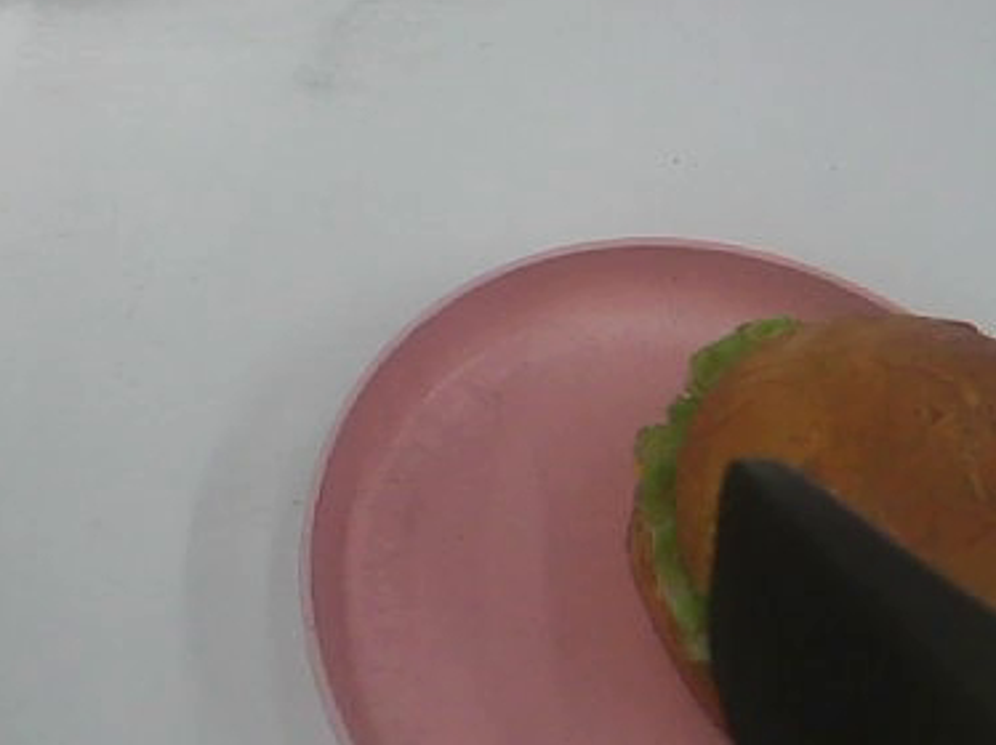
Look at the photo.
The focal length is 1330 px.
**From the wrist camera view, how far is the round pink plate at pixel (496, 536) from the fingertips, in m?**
0.261

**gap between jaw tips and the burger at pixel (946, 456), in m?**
0.205

